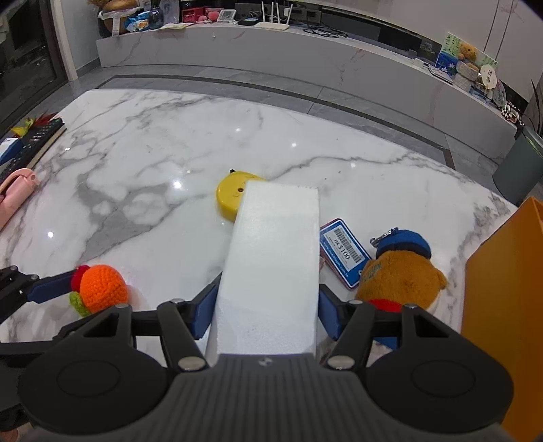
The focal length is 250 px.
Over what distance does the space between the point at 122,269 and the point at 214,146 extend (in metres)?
0.178

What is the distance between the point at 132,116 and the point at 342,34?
1.472 m

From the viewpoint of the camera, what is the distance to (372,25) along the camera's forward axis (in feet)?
3.493

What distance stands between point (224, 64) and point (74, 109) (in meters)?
1.296

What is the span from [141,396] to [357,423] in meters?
0.046

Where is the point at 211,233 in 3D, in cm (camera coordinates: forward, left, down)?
(22.3, 4.9, 0.4)

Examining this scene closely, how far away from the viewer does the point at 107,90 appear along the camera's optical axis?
1.346 feet

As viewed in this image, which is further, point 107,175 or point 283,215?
point 107,175

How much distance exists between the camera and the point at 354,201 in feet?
0.837

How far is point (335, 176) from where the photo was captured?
0.899 ft

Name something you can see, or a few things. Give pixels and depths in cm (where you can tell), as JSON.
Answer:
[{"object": "plush bear", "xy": [396, 275], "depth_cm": 14.9}, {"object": "yellow tape measure", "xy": [231, 196], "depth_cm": 22.3}, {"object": "orange box", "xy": [502, 306]}, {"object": "white foam block", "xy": [275, 259], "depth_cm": 13.0}, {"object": "barcode card", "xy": [344, 253], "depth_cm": 21.1}]

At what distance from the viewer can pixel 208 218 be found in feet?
0.762

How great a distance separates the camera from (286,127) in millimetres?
324

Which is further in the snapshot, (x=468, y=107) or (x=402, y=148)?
(x=468, y=107)

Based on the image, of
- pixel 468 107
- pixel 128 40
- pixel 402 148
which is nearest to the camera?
pixel 402 148

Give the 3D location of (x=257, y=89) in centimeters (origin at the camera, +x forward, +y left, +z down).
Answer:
(123.0, 5.6, -74.8)

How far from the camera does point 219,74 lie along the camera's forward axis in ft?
4.402

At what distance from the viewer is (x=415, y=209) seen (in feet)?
0.836
